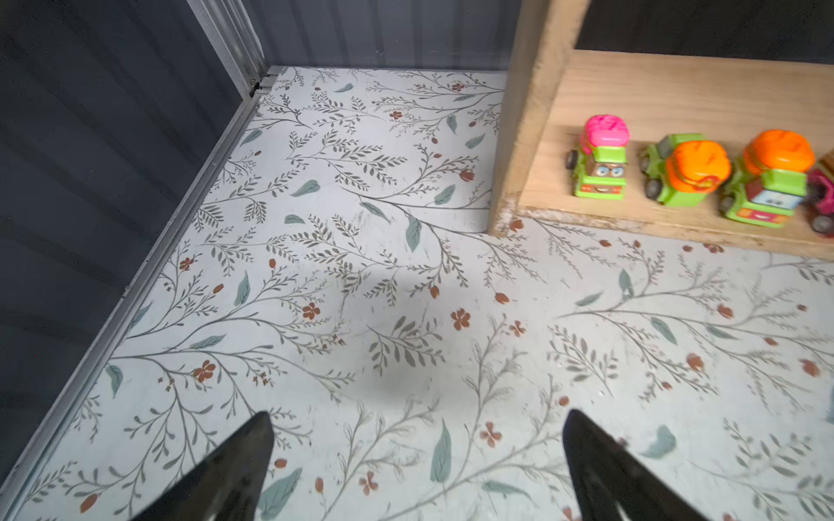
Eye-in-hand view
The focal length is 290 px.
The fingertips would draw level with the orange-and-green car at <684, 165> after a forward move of 120 mm.
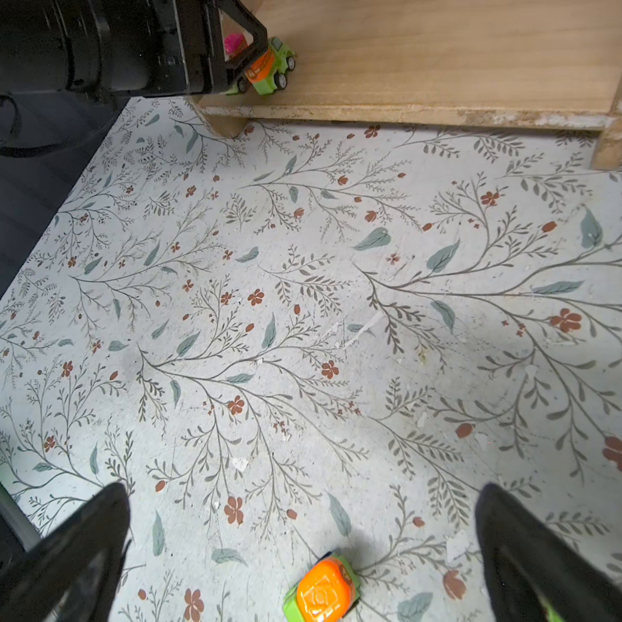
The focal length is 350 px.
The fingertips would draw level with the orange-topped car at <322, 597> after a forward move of 41 mm.
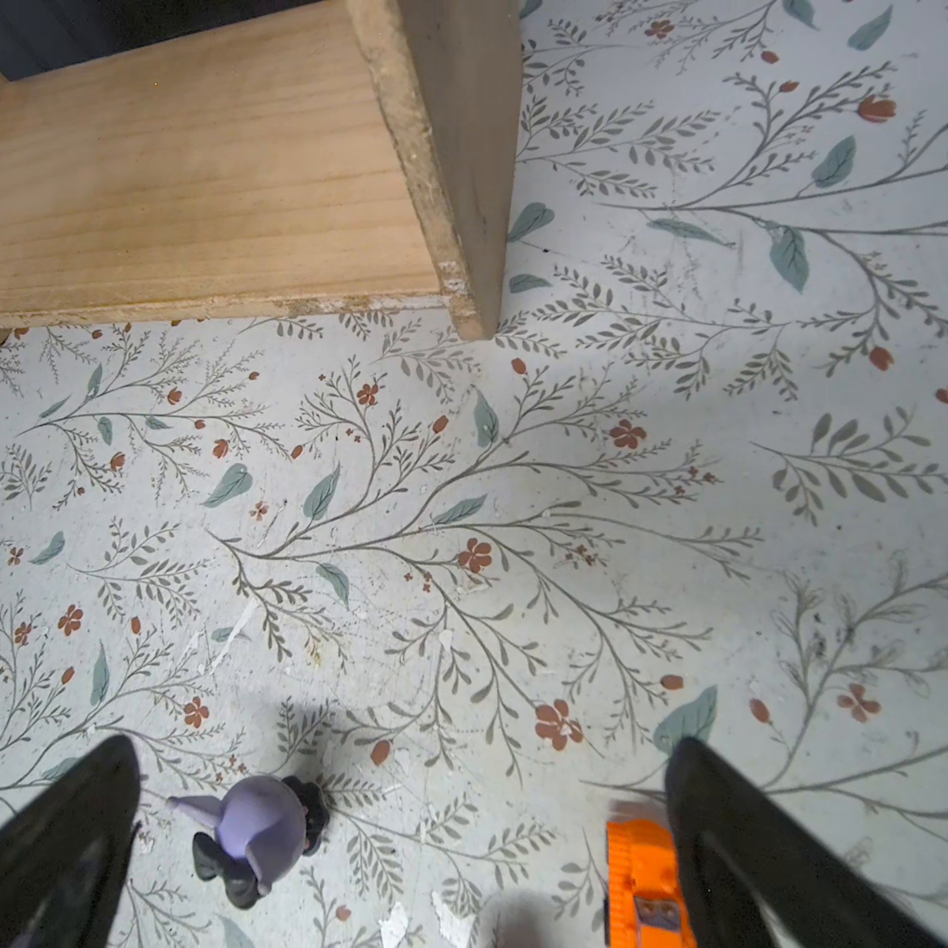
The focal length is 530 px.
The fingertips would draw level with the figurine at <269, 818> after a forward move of 63 mm.
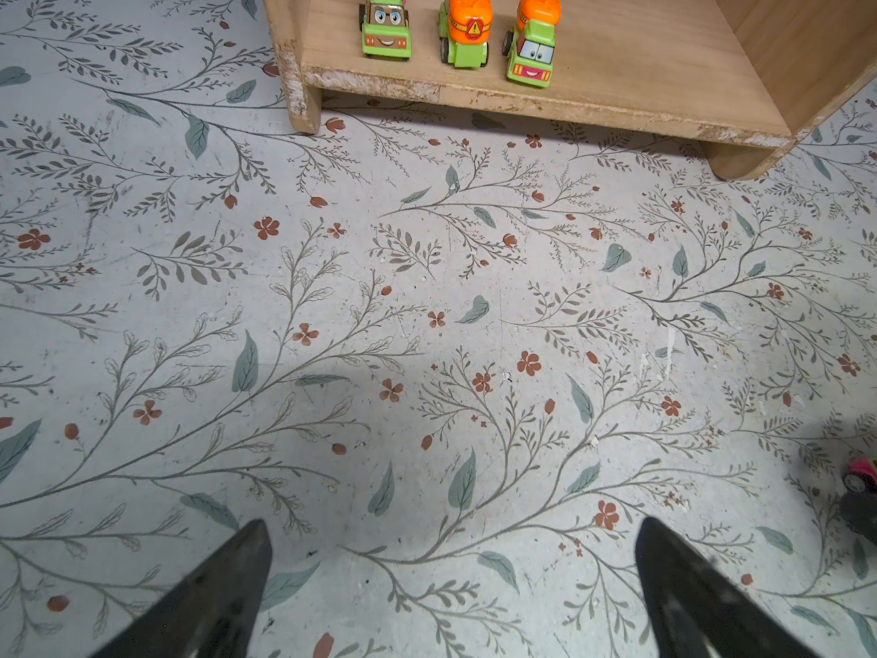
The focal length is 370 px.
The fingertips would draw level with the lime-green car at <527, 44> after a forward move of 222 mm.
